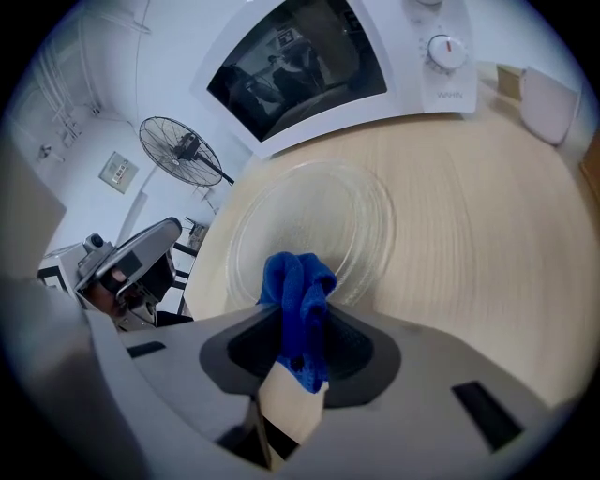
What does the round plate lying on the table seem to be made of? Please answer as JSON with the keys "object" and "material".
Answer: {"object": "round plate", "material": "clear glass"}
checking depth order, the surface at (339, 167) or the bunched blue cloth located at (297, 299) nearer the camera?
Answer: bunched blue cloth located at (297, 299)
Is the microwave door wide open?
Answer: No, the microwave door is closed.
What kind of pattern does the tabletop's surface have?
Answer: Light wood grain
please estimate depth for the surface at (216, 126)
[meters] Digits only.
Answer: 1.096
